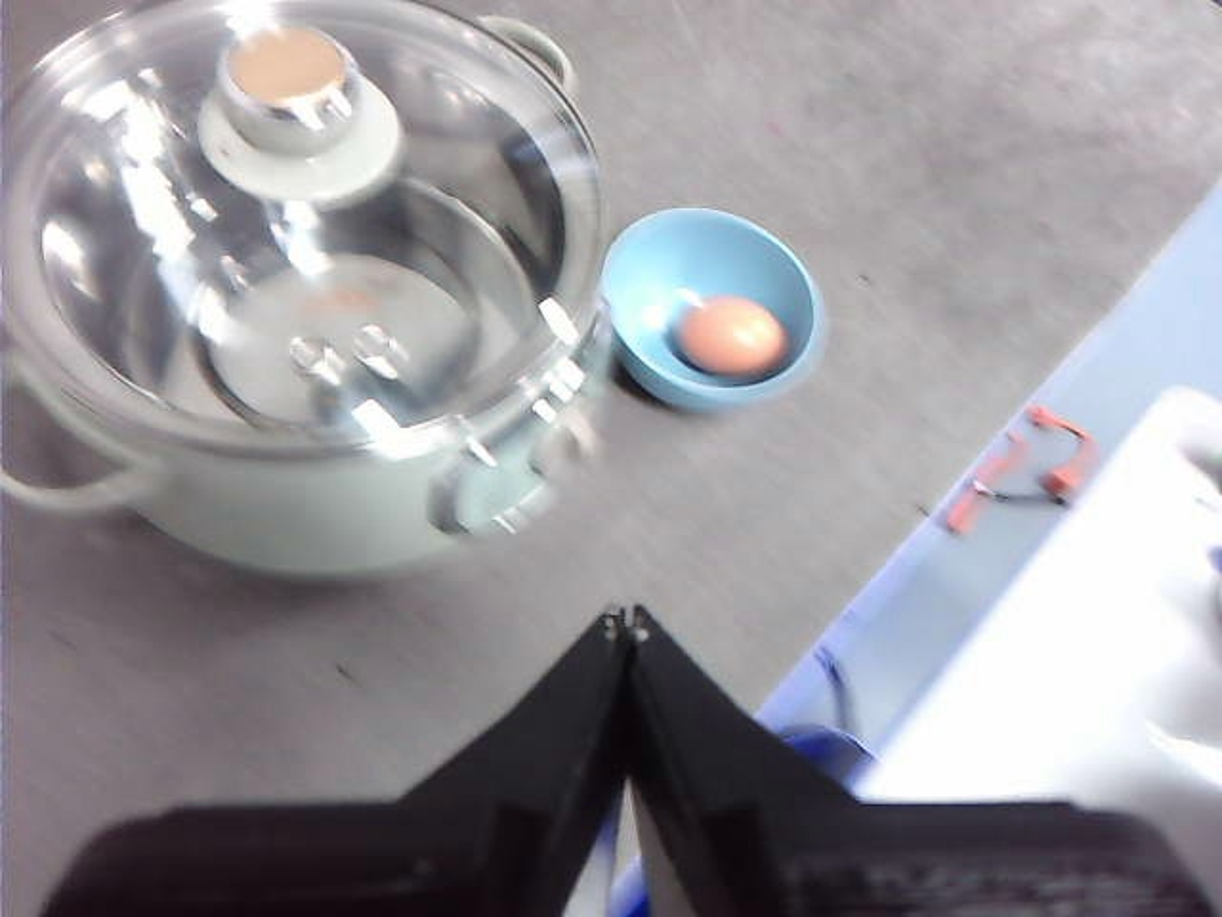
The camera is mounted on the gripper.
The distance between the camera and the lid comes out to 32.8 cm.
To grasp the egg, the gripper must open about 6.2 cm.
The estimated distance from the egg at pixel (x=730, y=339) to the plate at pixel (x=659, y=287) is 5.7 cm.
